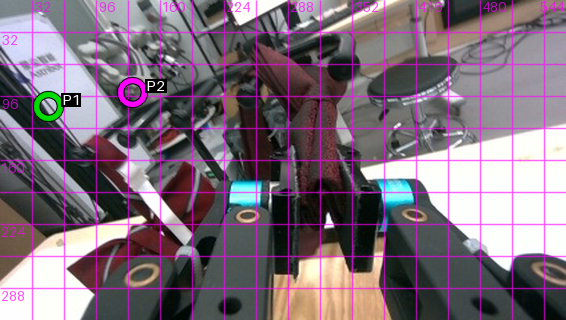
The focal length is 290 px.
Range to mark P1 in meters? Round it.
1.2 meters

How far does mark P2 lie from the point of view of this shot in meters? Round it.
2.6 meters

